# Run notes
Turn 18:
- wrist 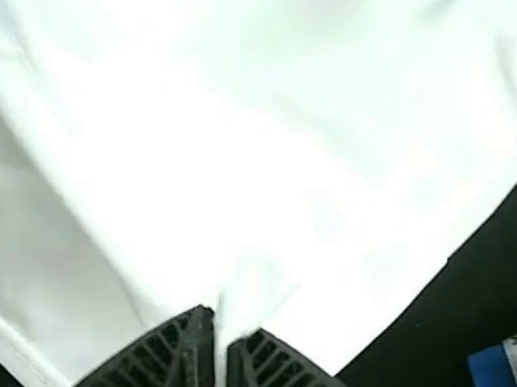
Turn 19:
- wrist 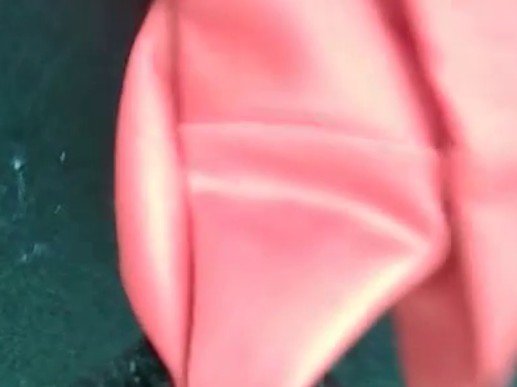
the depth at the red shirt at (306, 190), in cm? 12.4 centimetres
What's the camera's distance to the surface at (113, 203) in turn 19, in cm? 19.4 centimetres
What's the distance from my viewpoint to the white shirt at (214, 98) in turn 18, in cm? 19.6 centimetres
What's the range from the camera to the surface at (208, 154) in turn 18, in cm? 19.3 centimetres
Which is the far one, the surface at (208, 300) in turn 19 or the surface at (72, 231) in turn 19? the surface at (72, 231) in turn 19
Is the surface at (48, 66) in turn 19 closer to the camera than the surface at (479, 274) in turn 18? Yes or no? yes
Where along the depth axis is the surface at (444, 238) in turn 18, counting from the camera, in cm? 20.3 centimetres
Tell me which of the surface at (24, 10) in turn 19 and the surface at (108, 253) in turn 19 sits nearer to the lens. the surface at (24, 10) in turn 19
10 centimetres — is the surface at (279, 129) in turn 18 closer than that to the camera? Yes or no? no
